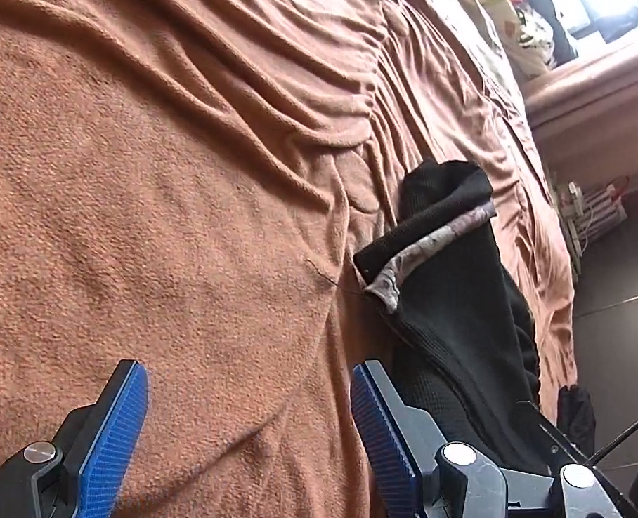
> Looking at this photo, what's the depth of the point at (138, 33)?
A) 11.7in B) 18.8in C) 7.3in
C)
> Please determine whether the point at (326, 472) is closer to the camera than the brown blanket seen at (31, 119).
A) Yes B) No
B)
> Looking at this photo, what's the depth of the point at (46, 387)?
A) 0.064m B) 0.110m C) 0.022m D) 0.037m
B)
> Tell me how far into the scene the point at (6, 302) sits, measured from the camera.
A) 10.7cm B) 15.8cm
A)
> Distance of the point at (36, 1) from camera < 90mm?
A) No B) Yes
A)
